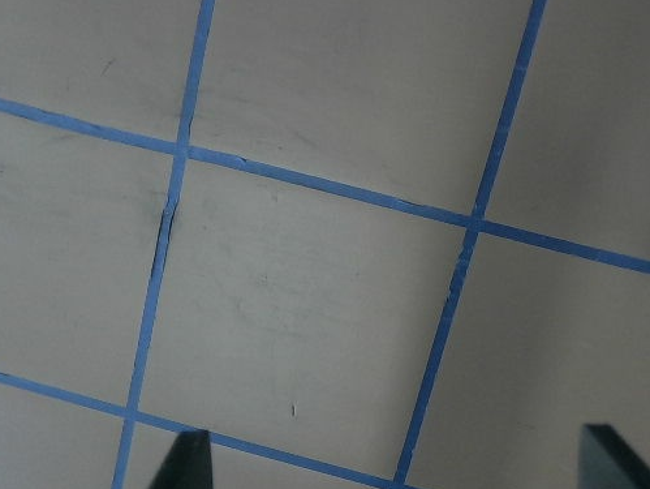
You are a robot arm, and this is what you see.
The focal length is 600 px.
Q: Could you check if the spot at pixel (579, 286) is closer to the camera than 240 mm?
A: nope
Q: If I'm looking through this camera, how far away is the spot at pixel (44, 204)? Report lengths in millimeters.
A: Looks like 509 mm.
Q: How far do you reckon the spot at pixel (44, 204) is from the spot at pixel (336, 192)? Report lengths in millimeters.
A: Just about 245 mm.
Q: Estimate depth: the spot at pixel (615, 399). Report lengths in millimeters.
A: Close to 483 mm.
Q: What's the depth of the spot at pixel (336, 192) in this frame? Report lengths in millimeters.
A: Close to 475 mm.
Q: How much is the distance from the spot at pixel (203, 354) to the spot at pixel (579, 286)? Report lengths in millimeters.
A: About 312 mm.
